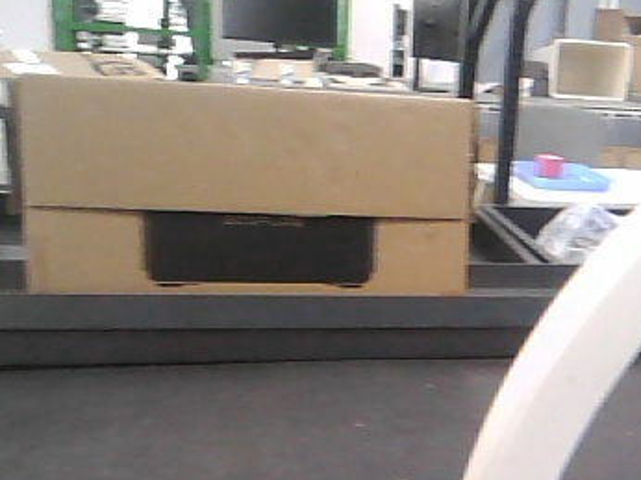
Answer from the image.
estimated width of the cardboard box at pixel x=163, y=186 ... 20.4 cm
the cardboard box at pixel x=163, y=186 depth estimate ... 91.6 cm
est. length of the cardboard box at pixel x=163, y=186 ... 43.9 cm
